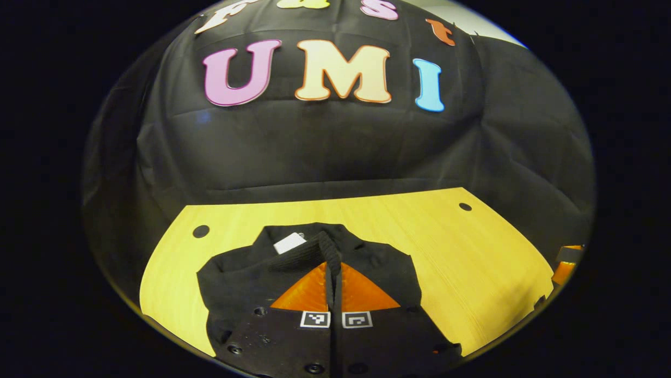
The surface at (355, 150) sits 59.9 centimeters from the camera.
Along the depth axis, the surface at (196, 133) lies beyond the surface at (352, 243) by 14.1 centimeters.
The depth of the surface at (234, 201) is 61.2 centimeters.
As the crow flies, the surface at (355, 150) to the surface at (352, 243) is 39.8 centimeters.
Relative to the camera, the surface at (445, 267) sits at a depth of 26.1 centimeters.
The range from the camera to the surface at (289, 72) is 41.9 centimeters.
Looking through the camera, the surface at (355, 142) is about 58.4 centimeters away.
